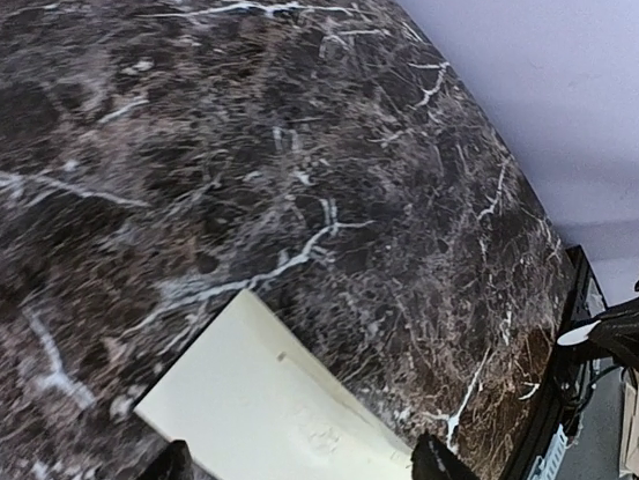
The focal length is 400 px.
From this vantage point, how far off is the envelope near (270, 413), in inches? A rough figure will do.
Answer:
10 in
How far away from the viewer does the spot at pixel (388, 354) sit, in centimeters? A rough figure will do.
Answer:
32 cm
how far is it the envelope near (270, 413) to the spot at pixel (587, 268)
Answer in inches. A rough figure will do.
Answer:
26 in
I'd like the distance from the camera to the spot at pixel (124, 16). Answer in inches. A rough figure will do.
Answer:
11 in
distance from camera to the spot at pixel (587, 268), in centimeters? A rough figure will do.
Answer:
63 cm
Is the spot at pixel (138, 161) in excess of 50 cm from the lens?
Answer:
no
